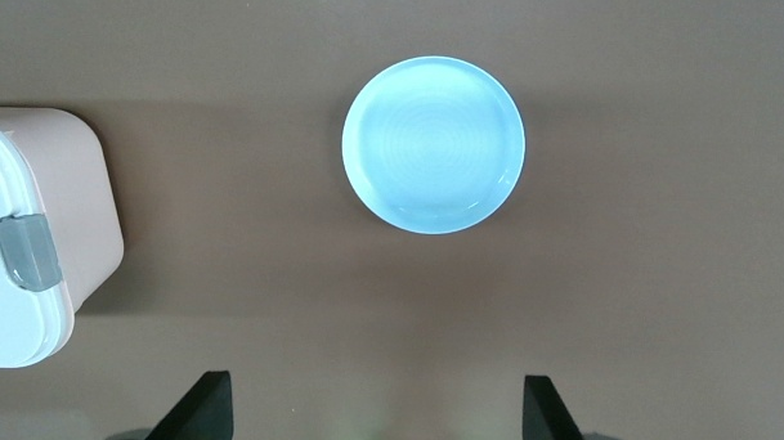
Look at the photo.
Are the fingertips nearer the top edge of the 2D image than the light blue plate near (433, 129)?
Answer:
No.
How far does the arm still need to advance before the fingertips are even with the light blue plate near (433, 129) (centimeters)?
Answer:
Approximately 36.1 cm.
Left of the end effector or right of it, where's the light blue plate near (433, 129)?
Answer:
Right.
